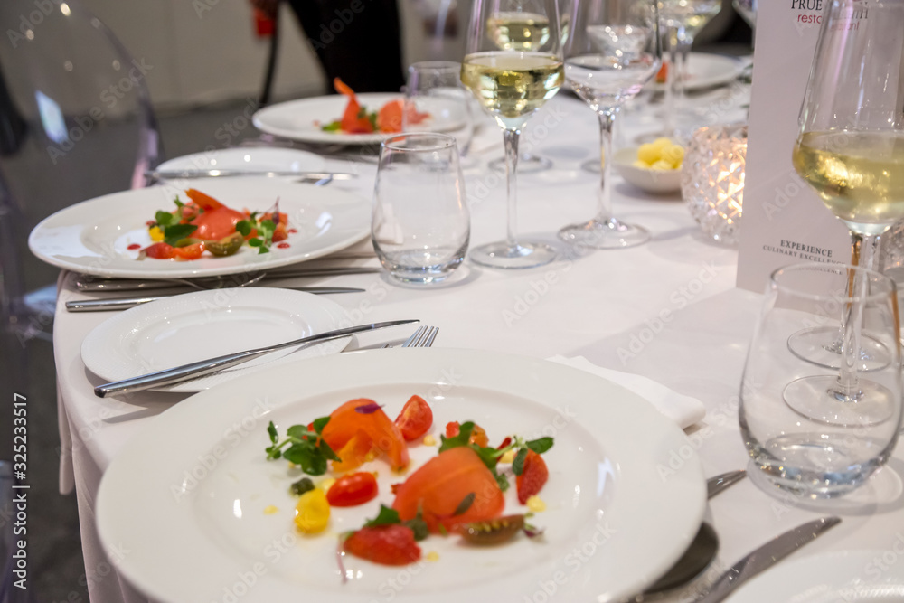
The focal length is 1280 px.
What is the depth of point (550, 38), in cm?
96.1
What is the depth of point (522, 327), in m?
0.871
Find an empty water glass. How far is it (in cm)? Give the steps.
Pixel: (419, 207)
Edge pixels: (418, 133), (421, 283)
Size in pixels = √((421 − 418)² + (283 − 133)²) = 150 px
True size ≈ 10.8 cm
Distance = focal length × true size / size in pixels = 1280 × 10.8 / 150 = 92.2 cm
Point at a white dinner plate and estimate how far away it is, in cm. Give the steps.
Pixel: (131, 210)
Edge pixels: (28, 242), (370, 215)
Size in pixels = √((370 − 28)² + (242 − 215)²) = 343 px
True size ≈ 27.8 cm
Distance = focal length × true size / size in pixels = 1280 × 27.8 / 343 = 103.7 cm
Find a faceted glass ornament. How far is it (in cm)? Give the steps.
Pixel: (716, 180)
Edge pixels: (716, 126), (716, 240)
Size in pixels = 240 − 126 = 114 px
True size ≈ 9.0 cm
Distance = focal length × true size / size in pixels = 1280 × 9.0 / 114 = 101.1 cm
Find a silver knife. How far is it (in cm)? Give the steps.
Pixel: (224, 362)
Edge pixels: (94, 392), (417, 319)
Size in pixels = √((417 − 94)² + (392 − 319)²) = 331 px
True size ≈ 19.5 cm
Distance = focal length × true size / size in pixels = 1280 × 19.5 / 331 = 75.4 cm
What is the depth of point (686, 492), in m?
0.626
